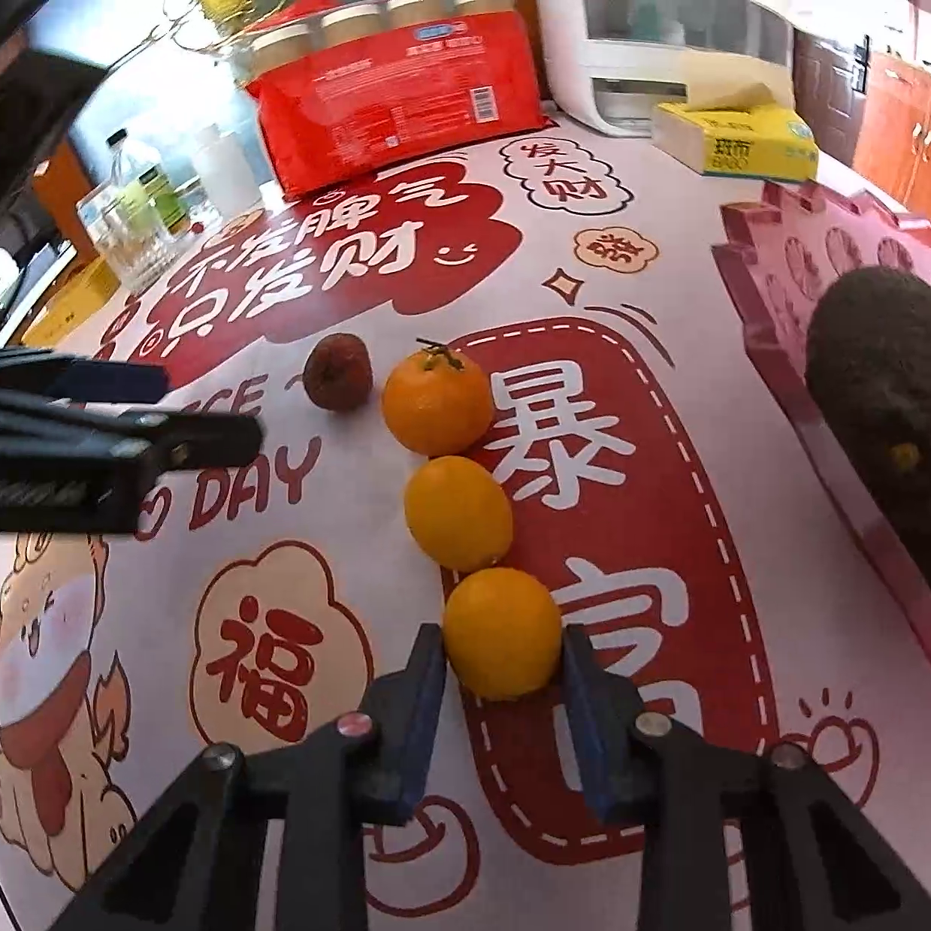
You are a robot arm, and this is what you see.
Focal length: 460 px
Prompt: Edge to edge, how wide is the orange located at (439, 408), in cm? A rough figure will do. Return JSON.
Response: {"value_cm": 4}

